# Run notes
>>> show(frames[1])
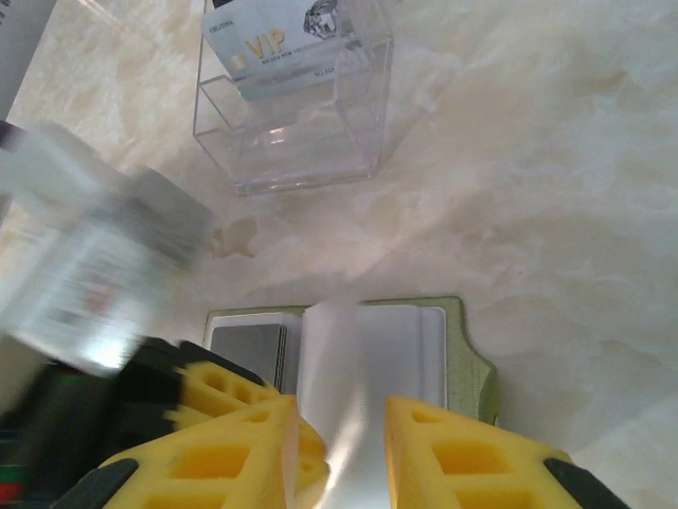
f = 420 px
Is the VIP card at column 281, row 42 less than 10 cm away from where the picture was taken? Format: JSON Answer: {"value": false}
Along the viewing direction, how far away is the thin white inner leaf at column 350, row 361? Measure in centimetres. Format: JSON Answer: {"value_cm": 20.5}
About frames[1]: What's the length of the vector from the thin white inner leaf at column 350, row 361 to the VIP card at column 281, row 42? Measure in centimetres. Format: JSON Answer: {"value_cm": 18.1}
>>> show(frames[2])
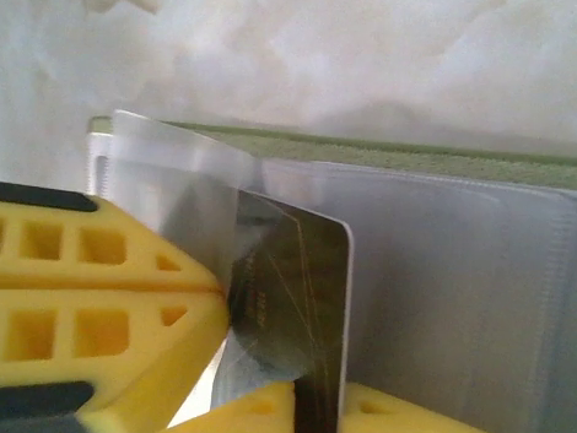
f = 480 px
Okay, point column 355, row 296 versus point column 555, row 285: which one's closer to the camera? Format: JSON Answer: {"value": "point column 555, row 285"}
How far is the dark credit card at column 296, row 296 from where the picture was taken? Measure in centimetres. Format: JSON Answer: {"value_cm": 9.1}
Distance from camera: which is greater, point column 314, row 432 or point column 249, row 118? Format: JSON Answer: {"value": "point column 249, row 118"}
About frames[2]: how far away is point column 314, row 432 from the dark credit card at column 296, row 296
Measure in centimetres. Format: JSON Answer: {"value_cm": 2.4}
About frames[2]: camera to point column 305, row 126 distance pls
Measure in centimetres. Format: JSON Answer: {"value_cm": 10.9}
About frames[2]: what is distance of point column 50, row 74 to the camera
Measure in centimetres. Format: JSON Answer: {"value_cm": 17.6}
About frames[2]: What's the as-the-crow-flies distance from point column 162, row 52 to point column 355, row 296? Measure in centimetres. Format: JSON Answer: {"value_cm": 8.7}
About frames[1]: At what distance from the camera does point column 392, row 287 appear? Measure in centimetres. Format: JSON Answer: {"value_cm": 20.6}
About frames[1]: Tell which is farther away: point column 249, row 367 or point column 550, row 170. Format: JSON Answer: {"value": "point column 249, row 367"}
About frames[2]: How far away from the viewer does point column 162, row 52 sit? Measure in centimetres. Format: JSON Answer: {"value_cm": 13.7}
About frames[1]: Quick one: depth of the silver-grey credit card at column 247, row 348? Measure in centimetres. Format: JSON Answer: {"value_cm": 23.3}
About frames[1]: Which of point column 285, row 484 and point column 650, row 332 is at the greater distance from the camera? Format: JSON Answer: {"value": "point column 650, row 332"}
